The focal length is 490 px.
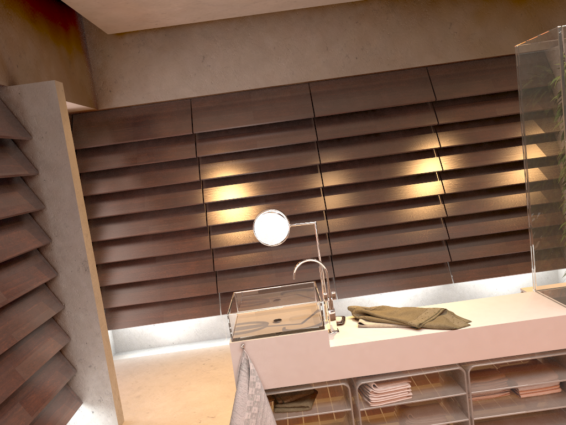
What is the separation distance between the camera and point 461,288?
429 cm

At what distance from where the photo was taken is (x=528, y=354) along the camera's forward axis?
2.17 metres

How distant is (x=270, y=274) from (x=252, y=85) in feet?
5.10

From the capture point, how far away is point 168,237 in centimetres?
408

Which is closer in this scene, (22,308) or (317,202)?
(22,308)

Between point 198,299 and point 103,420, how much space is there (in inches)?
56.5

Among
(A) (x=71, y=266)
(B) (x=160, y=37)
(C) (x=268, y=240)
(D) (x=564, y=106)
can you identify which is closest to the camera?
(D) (x=564, y=106)

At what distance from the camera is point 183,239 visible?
4.07m

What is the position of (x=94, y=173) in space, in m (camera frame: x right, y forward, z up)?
(-1.55, 4.03, 0.32)

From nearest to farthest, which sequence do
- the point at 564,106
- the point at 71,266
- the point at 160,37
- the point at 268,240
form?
the point at 564,106, the point at 268,240, the point at 71,266, the point at 160,37

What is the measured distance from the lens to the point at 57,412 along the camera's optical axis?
2.59m

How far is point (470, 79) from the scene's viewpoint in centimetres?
398

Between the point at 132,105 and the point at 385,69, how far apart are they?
2.08m

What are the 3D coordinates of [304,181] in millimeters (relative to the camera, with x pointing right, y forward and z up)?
(179, 4011, 256)

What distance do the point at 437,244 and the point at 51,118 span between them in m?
3.06

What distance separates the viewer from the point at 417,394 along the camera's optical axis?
2.19 meters

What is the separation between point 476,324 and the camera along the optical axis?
2.14 metres

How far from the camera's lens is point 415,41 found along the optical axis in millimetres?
3944

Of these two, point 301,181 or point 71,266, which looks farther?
point 301,181

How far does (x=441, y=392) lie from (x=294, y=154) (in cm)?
231

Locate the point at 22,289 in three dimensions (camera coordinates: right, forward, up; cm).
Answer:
(-125, 236, -37)

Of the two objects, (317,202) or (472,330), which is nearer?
(472,330)

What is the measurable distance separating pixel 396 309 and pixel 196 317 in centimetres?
221
